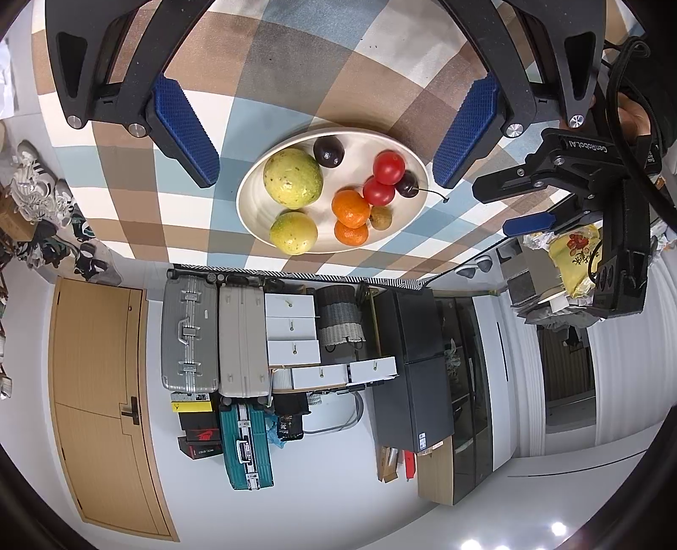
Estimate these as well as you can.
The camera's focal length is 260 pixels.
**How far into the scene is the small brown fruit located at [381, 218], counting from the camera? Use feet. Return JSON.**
{"value_ft": 1.0}

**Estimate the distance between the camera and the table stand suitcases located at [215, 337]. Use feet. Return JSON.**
{"value_ft": 4.9}

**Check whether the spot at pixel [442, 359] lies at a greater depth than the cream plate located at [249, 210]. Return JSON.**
{"value": true}

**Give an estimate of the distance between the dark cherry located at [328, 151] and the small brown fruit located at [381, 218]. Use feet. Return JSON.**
{"value_ft": 0.4}

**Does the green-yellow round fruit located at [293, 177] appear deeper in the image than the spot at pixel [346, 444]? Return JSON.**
{"value": false}

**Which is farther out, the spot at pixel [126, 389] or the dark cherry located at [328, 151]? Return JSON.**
{"value": "spot at pixel [126, 389]"}

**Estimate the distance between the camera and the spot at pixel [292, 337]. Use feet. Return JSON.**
{"value_ft": 5.8}

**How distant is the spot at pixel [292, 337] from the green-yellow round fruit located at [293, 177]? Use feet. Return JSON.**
{"value_ft": 5.6}

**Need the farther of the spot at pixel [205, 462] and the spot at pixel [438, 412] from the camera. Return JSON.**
{"value": "spot at pixel [438, 412]"}

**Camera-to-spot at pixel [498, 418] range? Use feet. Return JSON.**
{"value_ft": 7.7}

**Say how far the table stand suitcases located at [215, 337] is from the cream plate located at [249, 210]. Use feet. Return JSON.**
{"value_ft": 4.9}

